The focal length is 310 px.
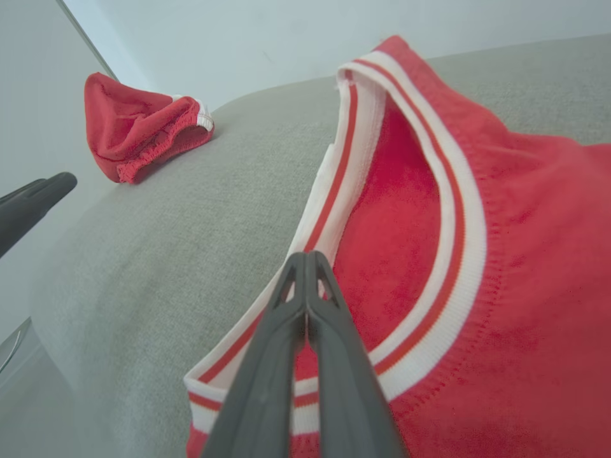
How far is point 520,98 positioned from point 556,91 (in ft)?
0.07

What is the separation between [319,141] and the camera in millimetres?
274

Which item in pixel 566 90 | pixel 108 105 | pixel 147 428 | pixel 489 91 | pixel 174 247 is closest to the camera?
pixel 147 428

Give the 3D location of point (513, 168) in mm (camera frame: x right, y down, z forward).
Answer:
(93, -27, 136)

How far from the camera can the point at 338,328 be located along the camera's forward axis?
73 mm

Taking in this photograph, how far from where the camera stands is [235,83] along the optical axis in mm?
803

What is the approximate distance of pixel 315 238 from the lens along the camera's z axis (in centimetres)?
15.1

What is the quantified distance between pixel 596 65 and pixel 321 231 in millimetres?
227

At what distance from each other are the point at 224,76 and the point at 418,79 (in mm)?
773

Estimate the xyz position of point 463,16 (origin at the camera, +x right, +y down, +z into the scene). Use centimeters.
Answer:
(23.2, -31.2, 46.0)

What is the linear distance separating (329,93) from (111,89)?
27.9 centimetres

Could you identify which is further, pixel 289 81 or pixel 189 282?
pixel 289 81

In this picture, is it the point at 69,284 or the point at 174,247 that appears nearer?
the point at 174,247

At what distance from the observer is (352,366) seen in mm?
63

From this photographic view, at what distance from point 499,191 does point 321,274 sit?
0.294 ft

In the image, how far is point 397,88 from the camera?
14.8 centimetres

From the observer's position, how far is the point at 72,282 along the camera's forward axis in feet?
1.05

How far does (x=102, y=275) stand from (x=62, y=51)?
2.908ft

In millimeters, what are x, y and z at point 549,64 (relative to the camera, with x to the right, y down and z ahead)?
(181, -123, 226)

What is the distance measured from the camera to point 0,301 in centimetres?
79.2

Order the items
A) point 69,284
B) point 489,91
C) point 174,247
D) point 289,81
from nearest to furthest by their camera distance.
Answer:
point 489,91 → point 174,247 → point 69,284 → point 289,81

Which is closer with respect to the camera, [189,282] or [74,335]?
[189,282]

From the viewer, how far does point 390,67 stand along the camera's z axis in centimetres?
15.2
